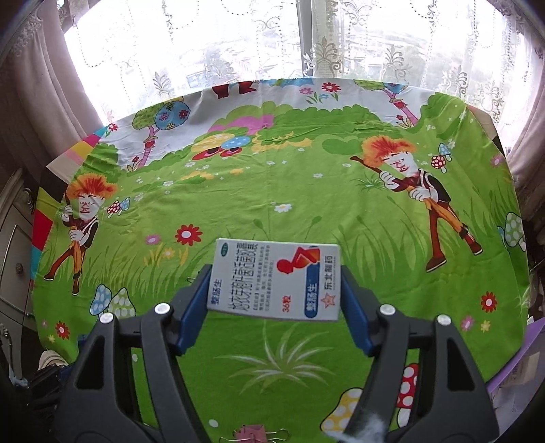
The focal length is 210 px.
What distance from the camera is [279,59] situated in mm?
436

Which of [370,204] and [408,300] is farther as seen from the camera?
[370,204]

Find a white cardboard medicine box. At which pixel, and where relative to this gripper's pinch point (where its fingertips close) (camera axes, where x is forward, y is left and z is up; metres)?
(276, 280), offset (-0.030, 0.001, 0.003)

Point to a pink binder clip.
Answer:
(253, 435)

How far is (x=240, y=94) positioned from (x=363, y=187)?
1.181 feet

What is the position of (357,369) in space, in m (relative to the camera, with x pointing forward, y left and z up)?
(0.139, -0.073, -0.143)

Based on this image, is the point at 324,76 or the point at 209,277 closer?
the point at 209,277

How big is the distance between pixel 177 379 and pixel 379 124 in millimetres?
460

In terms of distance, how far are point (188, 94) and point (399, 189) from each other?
1.686 feet

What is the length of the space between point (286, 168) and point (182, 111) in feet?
1.120

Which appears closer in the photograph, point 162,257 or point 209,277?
point 209,277

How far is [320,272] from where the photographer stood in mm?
99

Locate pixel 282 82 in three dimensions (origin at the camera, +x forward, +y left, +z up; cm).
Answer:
(43.7, -1.6, 31.2)

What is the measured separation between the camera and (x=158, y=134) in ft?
1.414

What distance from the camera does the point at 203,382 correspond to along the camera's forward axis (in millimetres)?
142

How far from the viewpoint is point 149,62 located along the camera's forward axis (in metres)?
0.374

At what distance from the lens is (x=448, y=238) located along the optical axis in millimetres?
202

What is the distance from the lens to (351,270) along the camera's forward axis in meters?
0.202

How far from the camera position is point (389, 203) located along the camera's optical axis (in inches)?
9.73
